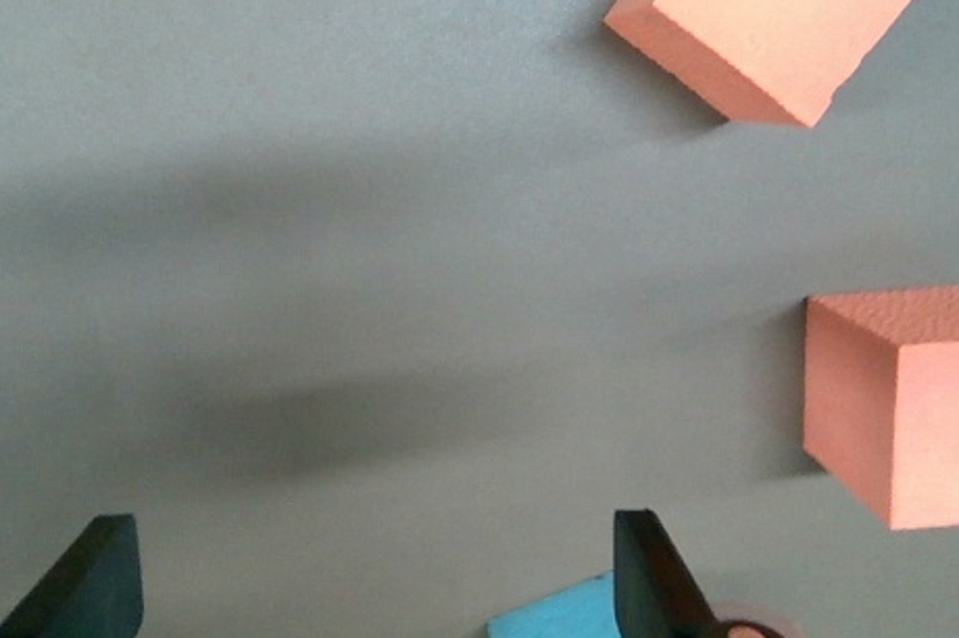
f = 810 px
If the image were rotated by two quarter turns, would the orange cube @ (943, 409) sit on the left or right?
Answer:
Left.
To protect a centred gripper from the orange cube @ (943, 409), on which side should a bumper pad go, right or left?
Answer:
Right.
